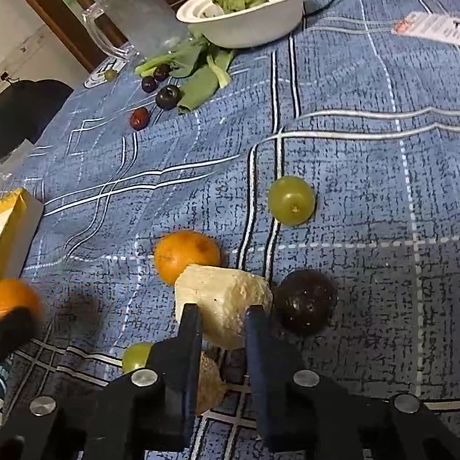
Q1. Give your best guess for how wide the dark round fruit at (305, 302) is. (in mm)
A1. 25 millimeters, roughly.

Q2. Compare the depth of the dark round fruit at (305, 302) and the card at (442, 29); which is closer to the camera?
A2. The dark round fruit, by the look of it.

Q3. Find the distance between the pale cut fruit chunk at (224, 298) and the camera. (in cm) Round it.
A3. That's 12 centimeters.

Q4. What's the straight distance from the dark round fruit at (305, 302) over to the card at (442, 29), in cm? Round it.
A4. I get 26 centimeters.

